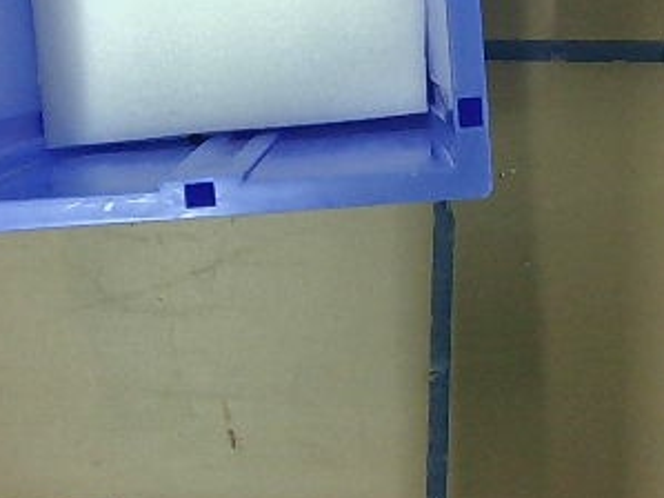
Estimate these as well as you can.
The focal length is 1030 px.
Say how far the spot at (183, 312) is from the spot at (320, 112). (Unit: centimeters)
13.1 cm

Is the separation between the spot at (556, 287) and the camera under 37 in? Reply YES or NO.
YES

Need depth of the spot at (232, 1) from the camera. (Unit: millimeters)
440 mm

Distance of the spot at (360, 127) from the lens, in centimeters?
45.9 cm

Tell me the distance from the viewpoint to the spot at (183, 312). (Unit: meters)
0.514 m

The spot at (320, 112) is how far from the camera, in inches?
17.7 in

